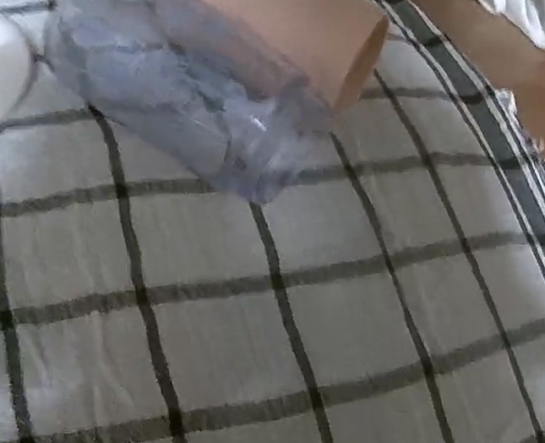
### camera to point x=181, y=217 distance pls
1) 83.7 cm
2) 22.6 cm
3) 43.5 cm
2) 22.6 cm

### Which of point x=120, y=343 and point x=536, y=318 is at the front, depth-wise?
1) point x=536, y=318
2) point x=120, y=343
2) point x=120, y=343

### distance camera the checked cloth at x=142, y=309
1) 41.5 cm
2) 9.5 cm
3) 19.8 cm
3) 19.8 cm

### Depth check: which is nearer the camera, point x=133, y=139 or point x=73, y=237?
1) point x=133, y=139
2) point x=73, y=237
2) point x=73, y=237

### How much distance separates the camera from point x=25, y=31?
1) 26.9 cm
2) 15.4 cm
1) 26.9 cm

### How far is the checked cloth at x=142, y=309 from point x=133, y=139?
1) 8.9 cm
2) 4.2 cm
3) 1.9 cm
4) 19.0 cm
1) 8.9 cm

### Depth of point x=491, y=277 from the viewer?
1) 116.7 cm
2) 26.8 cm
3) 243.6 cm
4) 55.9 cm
2) 26.8 cm

